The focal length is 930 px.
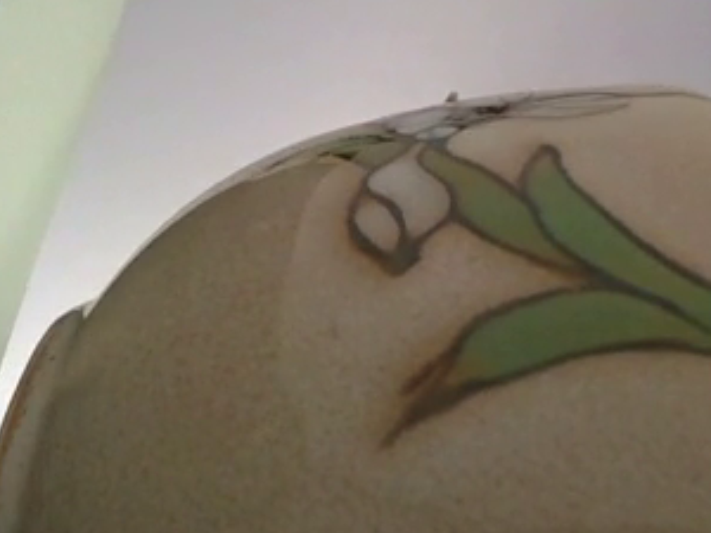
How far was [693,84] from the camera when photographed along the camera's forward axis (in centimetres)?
74.3

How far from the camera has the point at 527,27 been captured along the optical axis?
2.530 feet

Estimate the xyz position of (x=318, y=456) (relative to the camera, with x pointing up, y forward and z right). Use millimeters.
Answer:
(-14, 69, -3)

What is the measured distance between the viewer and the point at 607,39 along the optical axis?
29.71 inches

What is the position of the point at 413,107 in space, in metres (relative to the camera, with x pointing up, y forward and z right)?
(0.140, 0.808, 0.051)

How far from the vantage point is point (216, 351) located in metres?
0.074

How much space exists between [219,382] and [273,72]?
79.3 cm

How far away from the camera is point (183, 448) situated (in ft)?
0.232

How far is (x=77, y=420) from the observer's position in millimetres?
76

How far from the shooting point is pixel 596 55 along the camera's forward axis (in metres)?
0.760

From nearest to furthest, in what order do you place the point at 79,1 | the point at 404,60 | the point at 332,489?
the point at 332,489
the point at 404,60
the point at 79,1

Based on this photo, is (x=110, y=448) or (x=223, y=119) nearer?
(x=110, y=448)

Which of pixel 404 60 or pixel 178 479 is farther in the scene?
pixel 404 60

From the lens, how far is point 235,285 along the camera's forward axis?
0.254 ft

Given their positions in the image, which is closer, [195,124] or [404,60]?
[404,60]

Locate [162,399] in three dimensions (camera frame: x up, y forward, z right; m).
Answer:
(-0.010, 0.073, -0.015)

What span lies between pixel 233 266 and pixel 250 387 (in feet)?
0.039

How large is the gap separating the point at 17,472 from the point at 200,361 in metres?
0.018

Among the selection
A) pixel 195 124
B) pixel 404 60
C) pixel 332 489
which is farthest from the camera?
pixel 195 124

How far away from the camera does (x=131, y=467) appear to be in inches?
2.83

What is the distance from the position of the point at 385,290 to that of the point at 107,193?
0.872 meters
